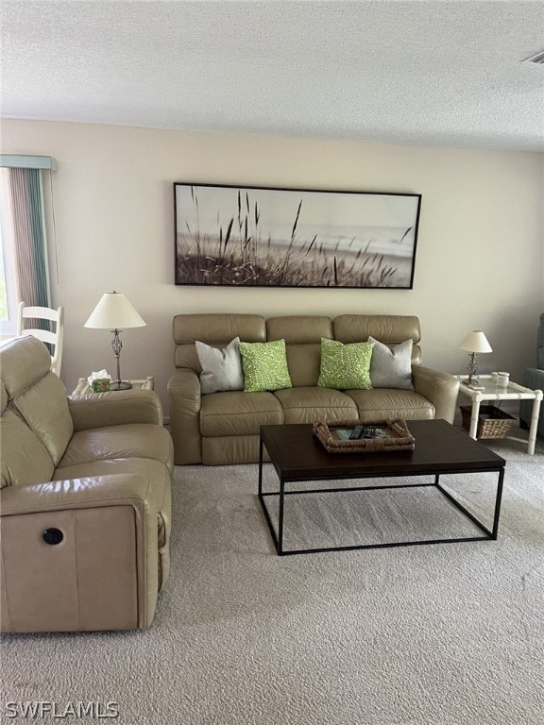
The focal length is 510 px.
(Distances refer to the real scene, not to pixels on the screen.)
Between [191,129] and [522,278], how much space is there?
3.24 meters

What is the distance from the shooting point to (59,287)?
4.09m

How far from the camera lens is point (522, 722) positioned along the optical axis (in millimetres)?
1647

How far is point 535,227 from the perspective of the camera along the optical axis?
470 cm

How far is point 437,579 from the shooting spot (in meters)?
2.38

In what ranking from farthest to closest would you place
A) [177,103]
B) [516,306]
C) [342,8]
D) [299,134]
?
[516,306]
[299,134]
[177,103]
[342,8]

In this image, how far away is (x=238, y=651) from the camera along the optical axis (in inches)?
75.3

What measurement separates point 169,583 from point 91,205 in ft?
9.77

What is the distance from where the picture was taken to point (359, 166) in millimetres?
4332

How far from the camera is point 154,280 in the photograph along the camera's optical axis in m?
4.21

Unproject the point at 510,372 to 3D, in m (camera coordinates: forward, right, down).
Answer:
(4.92, 2.29, 0.10)

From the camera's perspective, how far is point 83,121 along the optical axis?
3826 millimetres

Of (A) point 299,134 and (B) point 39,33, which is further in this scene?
(A) point 299,134

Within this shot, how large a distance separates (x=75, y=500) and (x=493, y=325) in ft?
13.6

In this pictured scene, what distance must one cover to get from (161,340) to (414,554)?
2647 mm

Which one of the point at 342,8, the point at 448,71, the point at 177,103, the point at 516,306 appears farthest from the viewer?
the point at 516,306

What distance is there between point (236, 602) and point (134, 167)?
129 inches

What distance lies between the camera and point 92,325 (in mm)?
3402

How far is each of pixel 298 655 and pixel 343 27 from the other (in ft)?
8.17

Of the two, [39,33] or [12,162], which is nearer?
[39,33]

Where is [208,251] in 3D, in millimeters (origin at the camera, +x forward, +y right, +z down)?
(4195, -522, -908)

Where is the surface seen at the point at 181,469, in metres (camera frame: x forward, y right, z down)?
(3.47, -0.61, 0.73)

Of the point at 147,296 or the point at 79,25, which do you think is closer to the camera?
the point at 79,25
